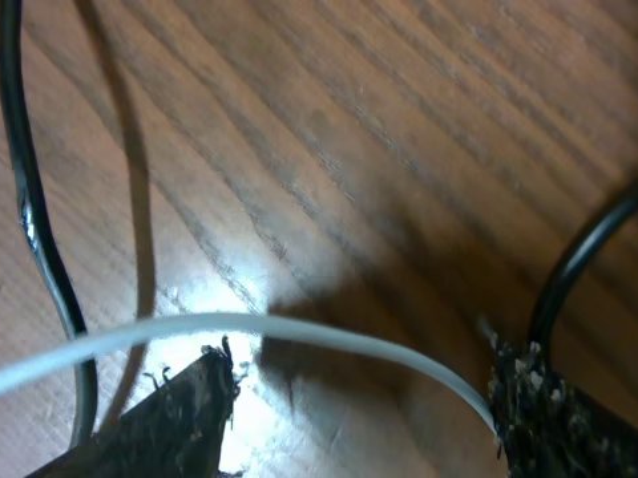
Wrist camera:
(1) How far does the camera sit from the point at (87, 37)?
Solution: 0.114 m
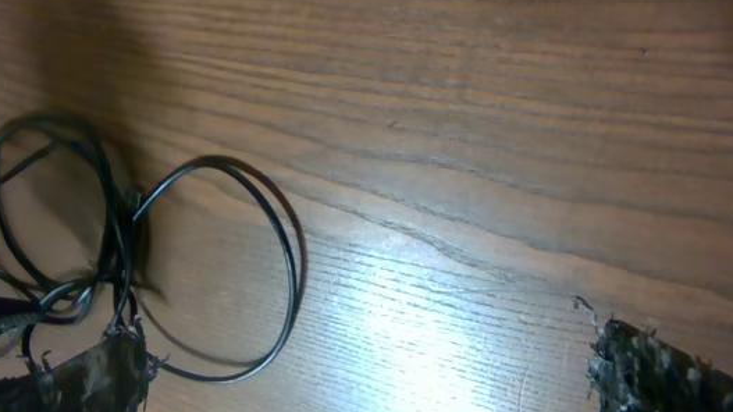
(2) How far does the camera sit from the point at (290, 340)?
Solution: 0.282 m
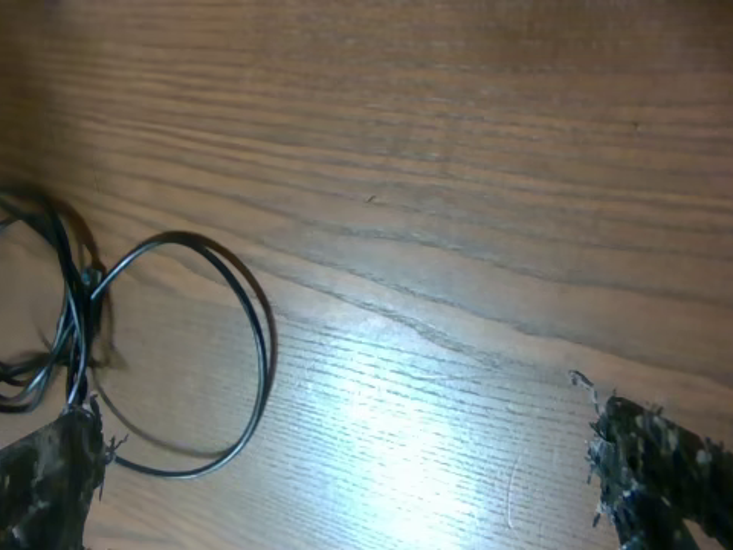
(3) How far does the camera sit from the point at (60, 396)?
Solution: 0.331 m
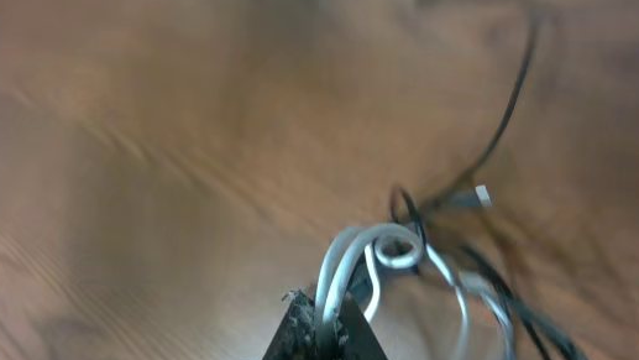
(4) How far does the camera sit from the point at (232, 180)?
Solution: 0.416 m
